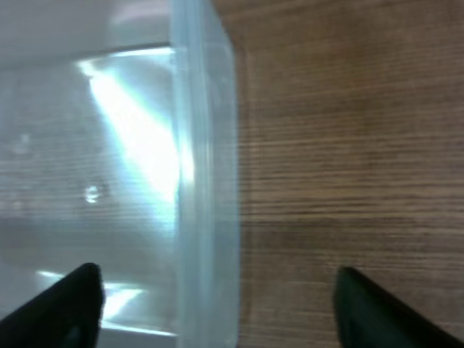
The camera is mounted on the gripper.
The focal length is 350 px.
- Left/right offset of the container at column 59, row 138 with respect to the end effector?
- 10.1 centimetres to the left
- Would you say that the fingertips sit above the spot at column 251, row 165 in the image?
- no
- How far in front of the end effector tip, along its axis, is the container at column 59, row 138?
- 12.9 centimetres
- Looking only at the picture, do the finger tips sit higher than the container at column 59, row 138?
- no
